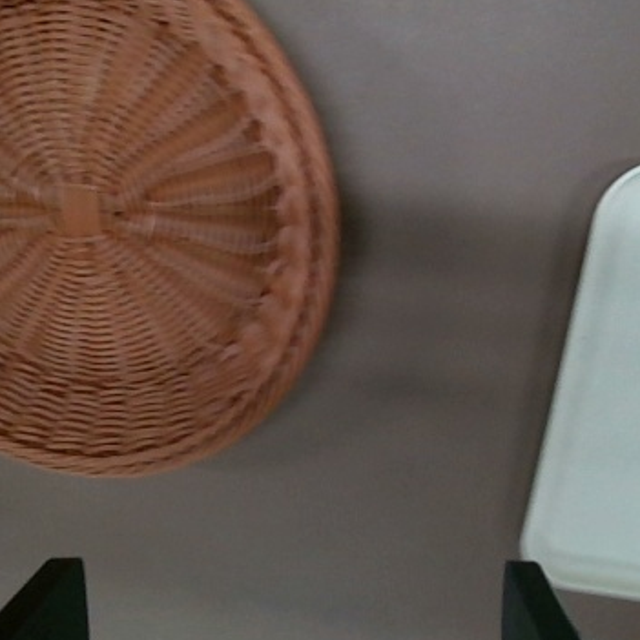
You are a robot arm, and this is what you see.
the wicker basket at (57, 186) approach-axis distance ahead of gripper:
0.25 m
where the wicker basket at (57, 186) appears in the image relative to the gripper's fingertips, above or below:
Above
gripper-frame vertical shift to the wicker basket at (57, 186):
Up: 0.10 m
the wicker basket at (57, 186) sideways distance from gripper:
Left: 0.15 m
